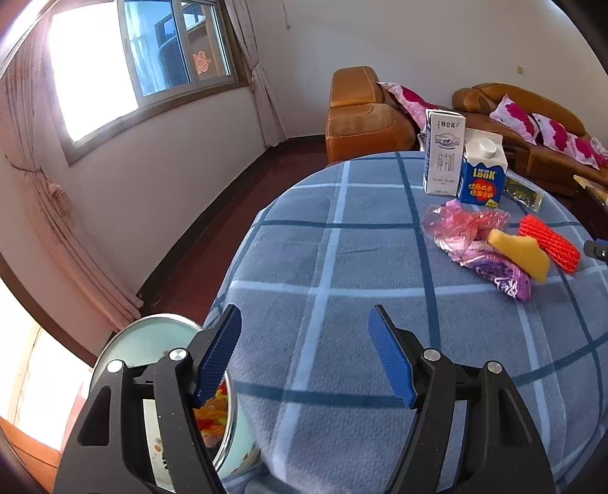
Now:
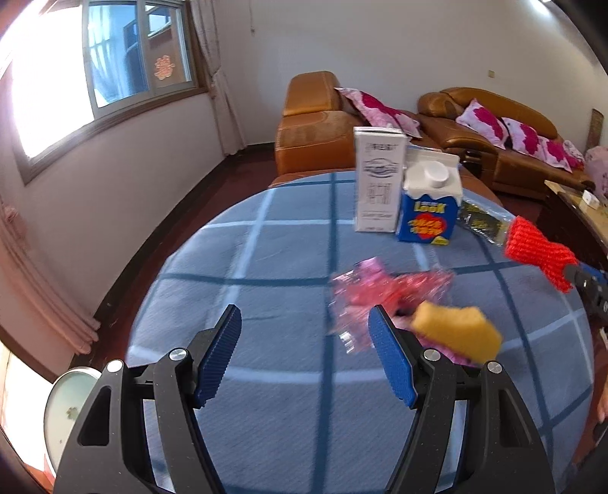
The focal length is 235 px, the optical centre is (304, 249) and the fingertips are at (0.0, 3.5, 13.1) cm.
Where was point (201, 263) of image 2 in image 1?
[299, 212]
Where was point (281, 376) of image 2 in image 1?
[392, 292]
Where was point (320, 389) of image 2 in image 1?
[425, 300]
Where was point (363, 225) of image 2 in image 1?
[433, 189]
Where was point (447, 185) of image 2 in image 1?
[496, 156]
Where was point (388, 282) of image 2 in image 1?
[467, 215]
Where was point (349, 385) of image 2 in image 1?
[447, 297]
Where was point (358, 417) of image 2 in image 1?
[457, 320]
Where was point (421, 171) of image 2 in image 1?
[477, 144]
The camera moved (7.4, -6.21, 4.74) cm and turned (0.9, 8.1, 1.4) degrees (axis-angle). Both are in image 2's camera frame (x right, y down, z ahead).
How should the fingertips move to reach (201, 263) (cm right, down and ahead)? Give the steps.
Same point in image 1: (299, 212)
Lens distortion: too large to triangulate
Depth by eye ≈ 27.2 cm
Right of the camera ≈ -12.8 cm
Down from the camera ≈ 1.8 cm
From the fingertips = (right, down, depth) - fingertips = (-12.8, 1.8, 27.2) - (0.0, 3.5, 13.1) = (-12.8, -1.7, 14.1) cm
Is that point where the fingertips would close? no
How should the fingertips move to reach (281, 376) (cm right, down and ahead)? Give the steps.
Same point in image 1: (392, 292)
Lens distortion: too large to triangulate
Depth by eye ≈ 17.2 cm
Right of the camera ≈ -1.9 cm
Down from the camera ≈ 10.3 cm
From the fingertips = (right, down, depth) - fingertips = (-1.9, 10.3, 17.2) - (0.0, 3.5, 13.1) = (-1.9, 6.8, 4.1) cm
Is that point where the fingertips would close? no
